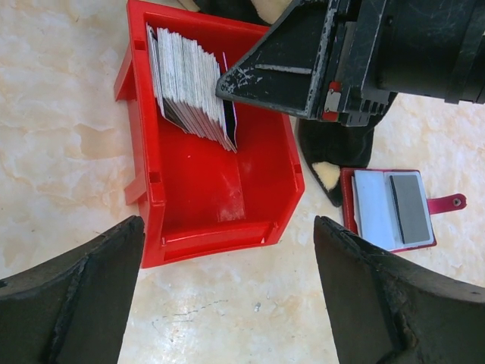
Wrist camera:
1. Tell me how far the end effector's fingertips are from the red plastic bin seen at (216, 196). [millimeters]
153 mm.
